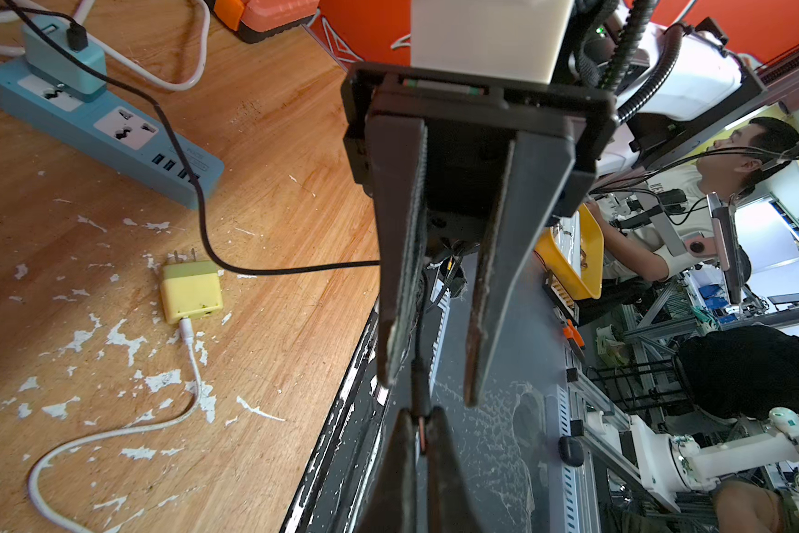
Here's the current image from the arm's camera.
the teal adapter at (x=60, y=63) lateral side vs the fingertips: left
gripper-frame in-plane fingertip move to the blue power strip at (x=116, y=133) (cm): 27.5 left; 4.8 up
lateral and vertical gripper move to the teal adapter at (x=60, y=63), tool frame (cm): 28.6 left; 9.9 up
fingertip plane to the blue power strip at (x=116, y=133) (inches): 9.1
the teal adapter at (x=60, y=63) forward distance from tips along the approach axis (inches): 8.6
